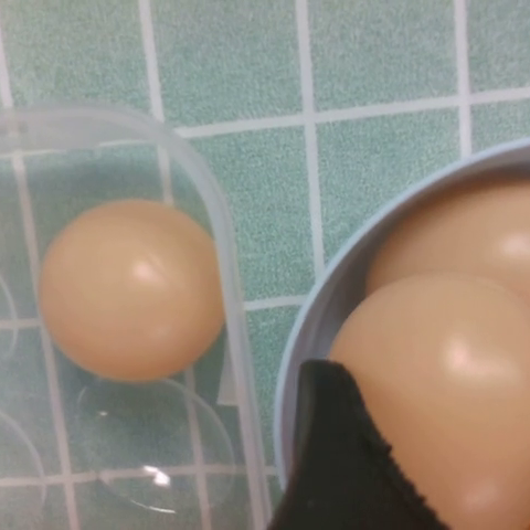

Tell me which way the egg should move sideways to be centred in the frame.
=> right
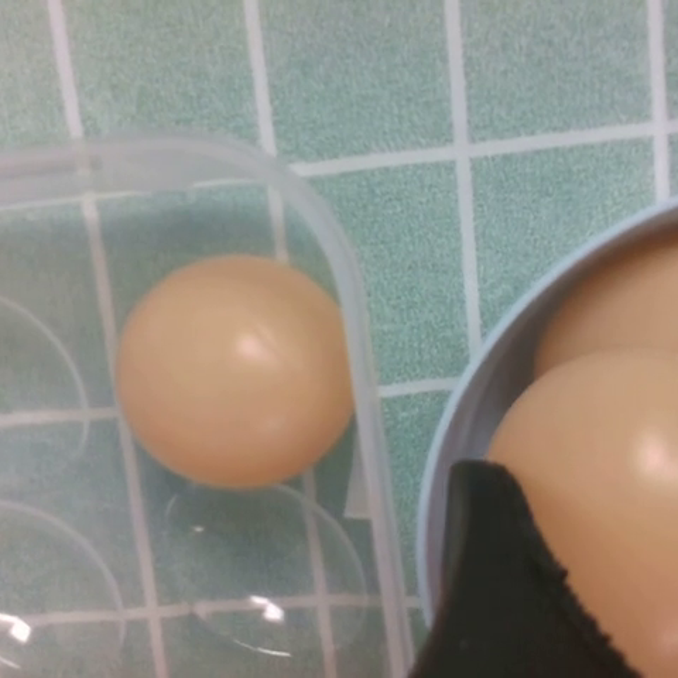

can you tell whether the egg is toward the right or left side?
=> left
